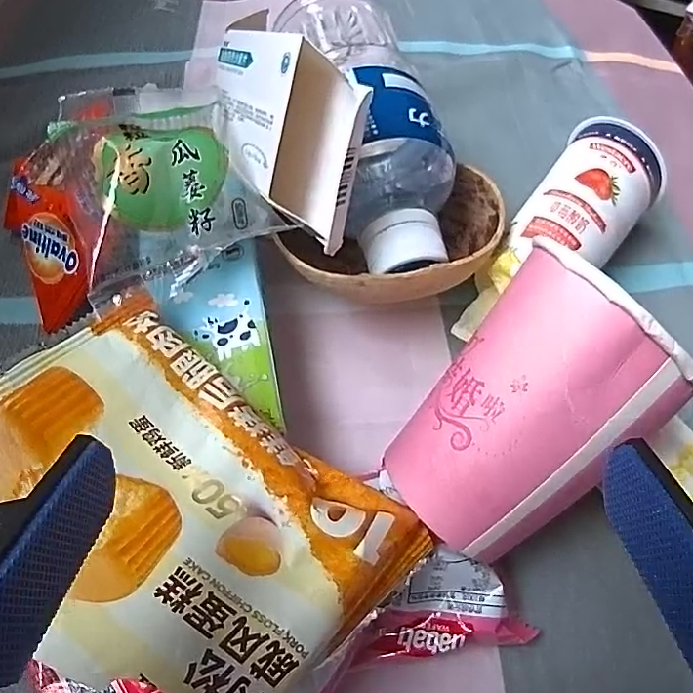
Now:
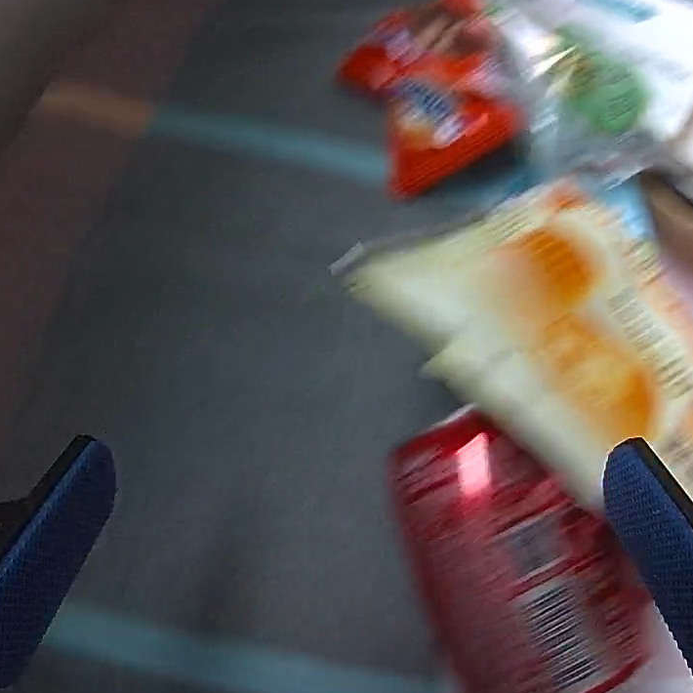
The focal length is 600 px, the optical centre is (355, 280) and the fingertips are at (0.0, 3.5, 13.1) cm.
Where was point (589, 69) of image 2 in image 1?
[143, 161]
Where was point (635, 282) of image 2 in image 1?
[174, 392]
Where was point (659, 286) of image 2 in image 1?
[209, 389]
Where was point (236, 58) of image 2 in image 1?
out of view
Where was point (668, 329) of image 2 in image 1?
[211, 439]
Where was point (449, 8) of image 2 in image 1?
[77, 128]
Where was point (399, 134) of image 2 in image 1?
[35, 278]
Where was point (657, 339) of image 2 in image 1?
[194, 455]
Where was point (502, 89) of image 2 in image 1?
[98, 204]
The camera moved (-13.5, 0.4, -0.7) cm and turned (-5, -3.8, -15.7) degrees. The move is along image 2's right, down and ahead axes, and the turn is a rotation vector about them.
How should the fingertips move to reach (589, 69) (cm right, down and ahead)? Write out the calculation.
Same point in image 1: (143, 161)
Lens distortion: too large to triangulate
Depth by eye ≈ 21.0 cm
Right of the camera ≈ 9.0 cm
Down from the camera ≈ -8.2 cm
Offset = (right, down, depth) - fingertips = (9.0, -8.2, 21.0) - (0.0, 3.5, 13.1) = (9.0, -11.7, 7.9) cm
Between the fingers? no
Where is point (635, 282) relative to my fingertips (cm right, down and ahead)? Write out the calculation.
Same point in image 1: (174, 392)
Lens distortion: too large to triangulate
Depth by eye ≈ 17.4 cm
Right of the camera ≈ 8.8 cm
Down from the camera ≈ 0.1 cm
Offset = (right, down, depth) - fingertips = (8.8, 0.1, 17.4) - (0.0, 3.5, 13.1) = (8.8, -3.4, 4.3) cm
Between the fingers? no
